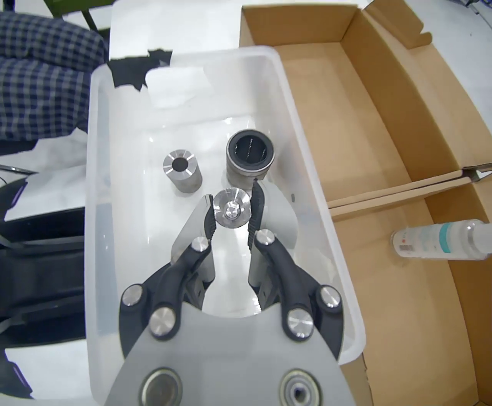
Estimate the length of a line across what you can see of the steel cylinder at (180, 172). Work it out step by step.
Real span ≈ 3.5 cm
Endpoints: (171, 180), (196, 160)
Span in the image = √((196 - 171)² + (180 - 160)²) = 32 px
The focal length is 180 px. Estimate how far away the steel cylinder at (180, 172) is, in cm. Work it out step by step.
Depth = focal length × real span / span in the image = 180 × 3.5 / 32 = 19.7 cm
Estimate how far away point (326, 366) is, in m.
0.048
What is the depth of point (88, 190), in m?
0.146
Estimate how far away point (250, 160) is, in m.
0.221
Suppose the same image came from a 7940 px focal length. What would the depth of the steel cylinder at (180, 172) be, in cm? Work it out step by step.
Depth = focal length × real span / span in the image = 7940 × 3.5 / 32 = 868.4 cm
